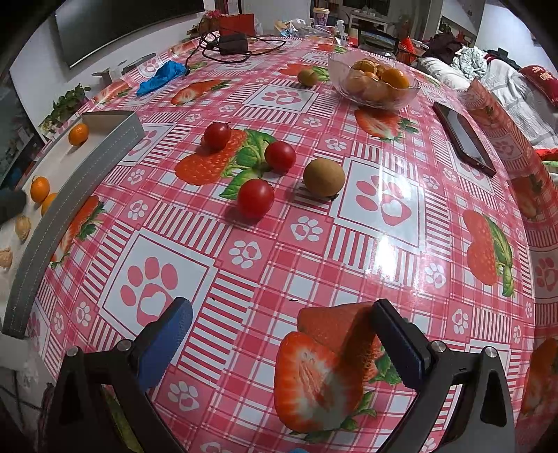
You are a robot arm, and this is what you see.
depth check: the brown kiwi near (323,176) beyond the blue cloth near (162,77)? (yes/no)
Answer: No
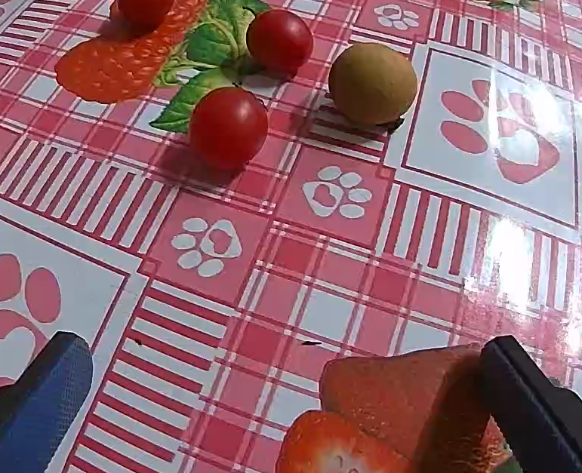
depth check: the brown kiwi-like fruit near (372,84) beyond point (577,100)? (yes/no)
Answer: No
